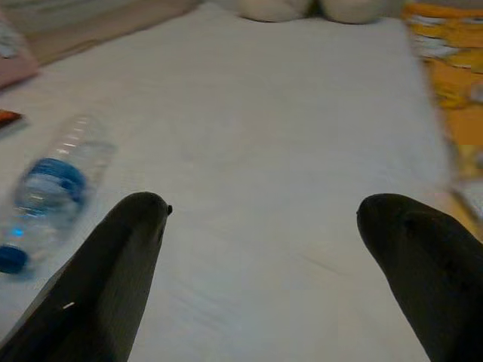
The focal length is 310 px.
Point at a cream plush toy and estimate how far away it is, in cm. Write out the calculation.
Position in the image: (351, 11)
Edge pixels: (240, 12), (382, 12)
Size in pixels = 382 - 240 = 142 px
Real size ≈ 44.3 cm
Distance from the camera = focal length · real size / size in pixels = 310 · 44.3 / 142 = 96.7 cm
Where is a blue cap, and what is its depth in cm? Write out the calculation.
Position in the image: (13, 258)
Edge pixels: (13, 246), (13, 273)
Size in pixels = 273 - 246 = 27 px
Real size ≈ 2.4 cm
Distance from the camera = focal length · real size / size in pixels = 310 · 2.4 / 27 = 27.6 cm
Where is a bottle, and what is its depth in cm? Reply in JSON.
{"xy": [50, 194], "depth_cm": 30.8}
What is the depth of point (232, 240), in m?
0.297
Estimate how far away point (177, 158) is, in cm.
40.7
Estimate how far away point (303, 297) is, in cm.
25.0
